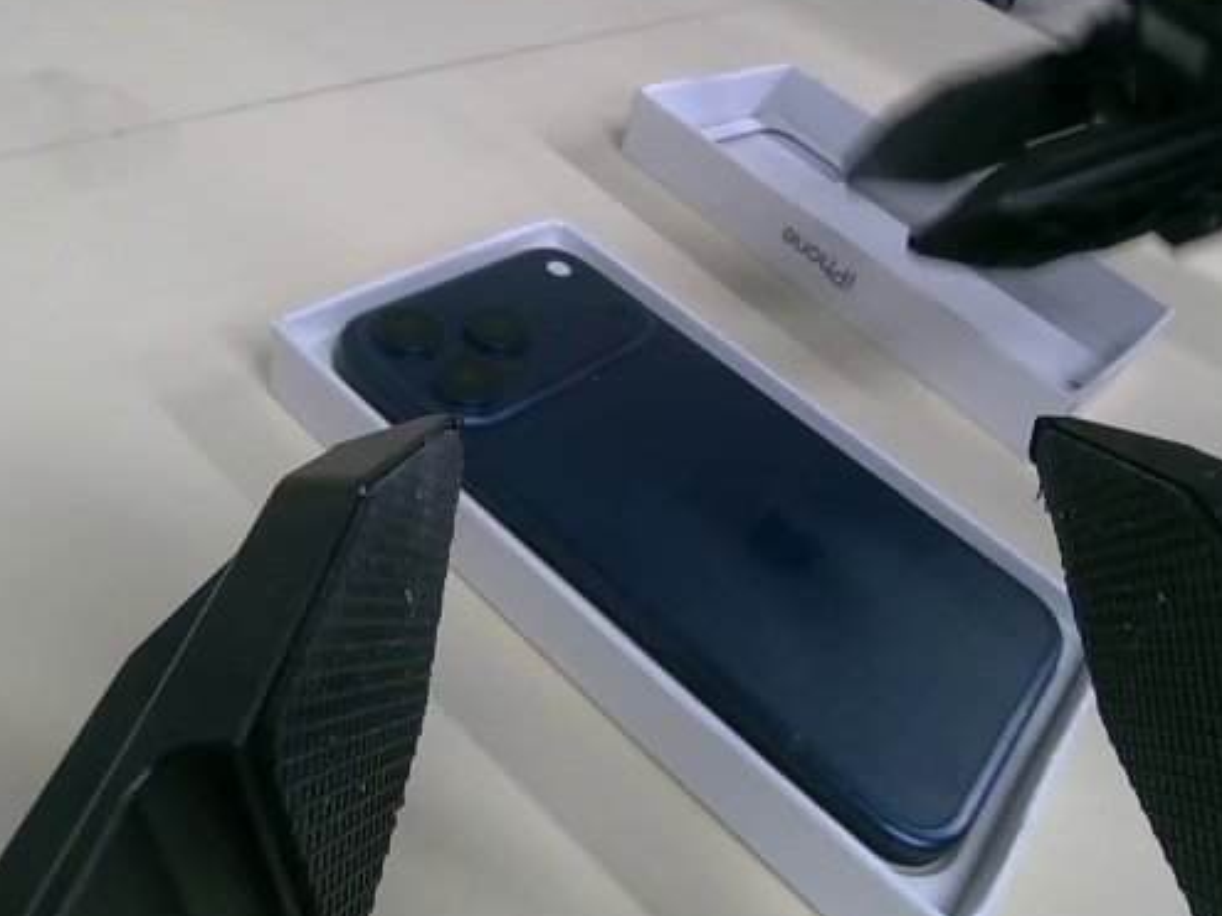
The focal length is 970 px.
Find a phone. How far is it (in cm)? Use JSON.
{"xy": [872, 655], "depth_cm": 18.2}
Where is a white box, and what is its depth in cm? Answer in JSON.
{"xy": [889, 909], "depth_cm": 14.7}
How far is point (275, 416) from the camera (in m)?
0.196
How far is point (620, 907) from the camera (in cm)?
14.8
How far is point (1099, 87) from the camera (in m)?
0.231
